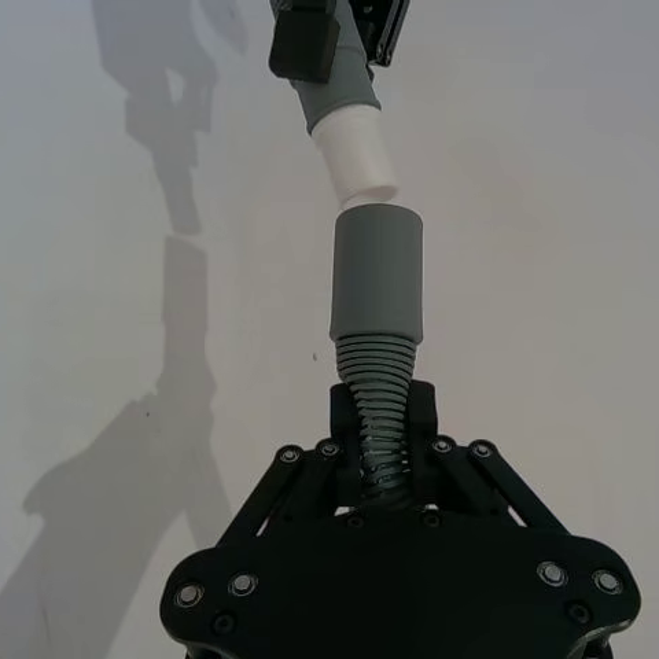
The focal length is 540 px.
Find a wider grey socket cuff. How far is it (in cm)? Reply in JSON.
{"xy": [378, 236], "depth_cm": 17.0}
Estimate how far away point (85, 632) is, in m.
0.188
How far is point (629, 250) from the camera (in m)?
0.467
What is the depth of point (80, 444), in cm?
20.1
